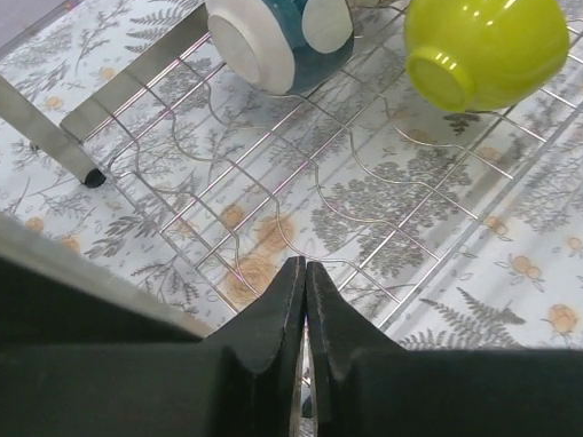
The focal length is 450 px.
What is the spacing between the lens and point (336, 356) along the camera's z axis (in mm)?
72

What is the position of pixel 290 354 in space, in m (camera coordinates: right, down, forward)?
(0.000, 0.024, 0.079)

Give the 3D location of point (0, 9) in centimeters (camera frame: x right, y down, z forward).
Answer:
(-30.9, -22.2, 48.4)

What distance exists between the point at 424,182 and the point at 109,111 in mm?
290

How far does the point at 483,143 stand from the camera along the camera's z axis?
1.173ft

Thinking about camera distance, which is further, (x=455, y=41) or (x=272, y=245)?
(x=272, y=245)

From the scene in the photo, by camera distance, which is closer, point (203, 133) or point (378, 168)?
point (378, 168)

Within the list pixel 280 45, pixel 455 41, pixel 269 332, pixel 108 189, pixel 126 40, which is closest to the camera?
pixel 269 332

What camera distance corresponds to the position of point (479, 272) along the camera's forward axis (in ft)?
1.041

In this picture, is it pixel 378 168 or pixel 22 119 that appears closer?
pixel 22 119

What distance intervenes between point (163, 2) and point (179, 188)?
22.6 cm

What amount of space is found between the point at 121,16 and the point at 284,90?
256mm

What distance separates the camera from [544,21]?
0.810 ft

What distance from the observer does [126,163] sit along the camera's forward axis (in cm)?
39.8

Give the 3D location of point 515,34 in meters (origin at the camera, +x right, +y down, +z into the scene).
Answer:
(0.128, -0.105, 0.249)

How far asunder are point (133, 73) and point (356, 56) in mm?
205

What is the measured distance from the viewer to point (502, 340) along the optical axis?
0.976 feet

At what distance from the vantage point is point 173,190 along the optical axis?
38.0cm

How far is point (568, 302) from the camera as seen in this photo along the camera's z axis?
0.986 ft

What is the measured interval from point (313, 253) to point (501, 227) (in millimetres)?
142

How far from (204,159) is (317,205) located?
108mm

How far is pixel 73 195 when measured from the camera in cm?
39.2

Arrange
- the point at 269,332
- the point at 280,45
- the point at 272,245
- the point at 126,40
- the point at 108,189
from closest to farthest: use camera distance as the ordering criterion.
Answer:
the point at 269,332 < the point at 280,45 < the point at 272,245 < the point at 108,189 < the point at 126,40
